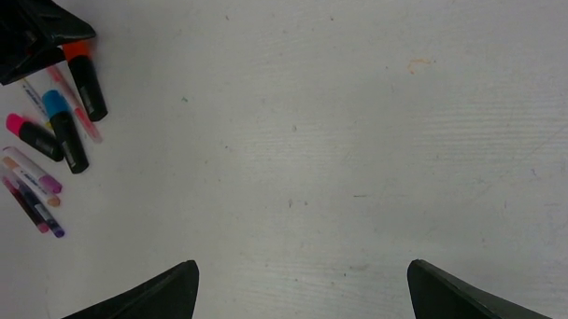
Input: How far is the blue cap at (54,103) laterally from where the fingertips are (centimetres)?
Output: left by 30.2 cm
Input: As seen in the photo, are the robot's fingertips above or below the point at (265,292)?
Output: above
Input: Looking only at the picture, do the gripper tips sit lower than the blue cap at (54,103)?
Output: yes
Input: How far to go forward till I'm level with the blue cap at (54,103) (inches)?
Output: 11.5 in
